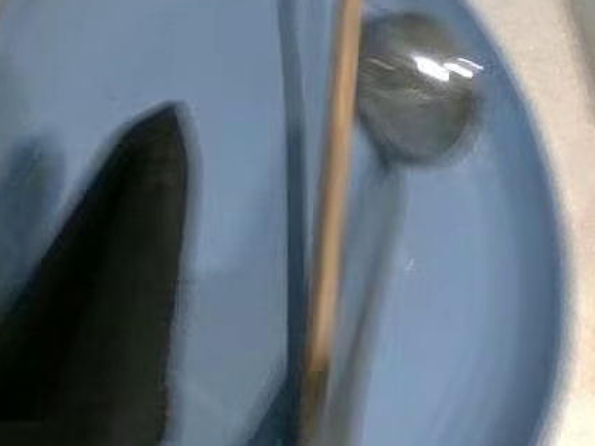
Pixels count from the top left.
What is the depth value of the surface at (342, 268) (inches)?
Answer: 10.5 in.
Could you estimate how far the surface at (410, 215) is from the camera (inches)?
Answer: 11.6 in.
How far does the camera sit from the surface at (539, 431) (inches)?
Answer: 11.1 in.
Find the distance between the surface at (475, 269) and the camera. Measure in inches.
Answer: 11.9 in.
